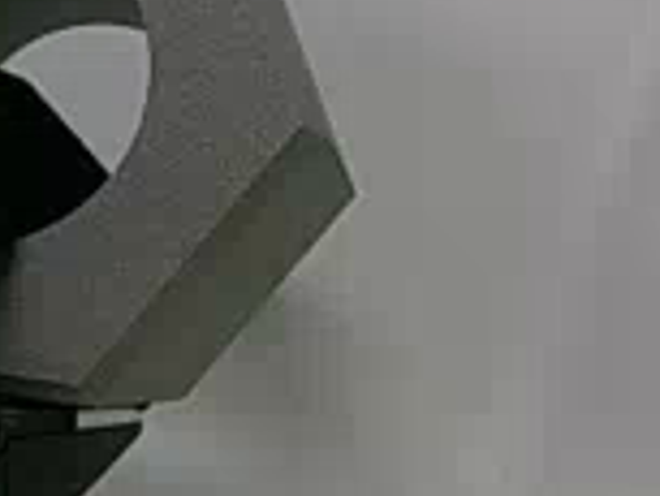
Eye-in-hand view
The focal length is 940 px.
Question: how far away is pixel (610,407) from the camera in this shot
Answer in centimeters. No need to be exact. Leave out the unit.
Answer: 29

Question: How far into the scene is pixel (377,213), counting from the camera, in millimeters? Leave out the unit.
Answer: 294

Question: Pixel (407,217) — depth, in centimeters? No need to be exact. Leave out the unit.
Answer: 30

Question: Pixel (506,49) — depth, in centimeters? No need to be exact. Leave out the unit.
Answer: 32

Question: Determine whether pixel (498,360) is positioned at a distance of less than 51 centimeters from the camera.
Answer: yes

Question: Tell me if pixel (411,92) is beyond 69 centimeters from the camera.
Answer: no

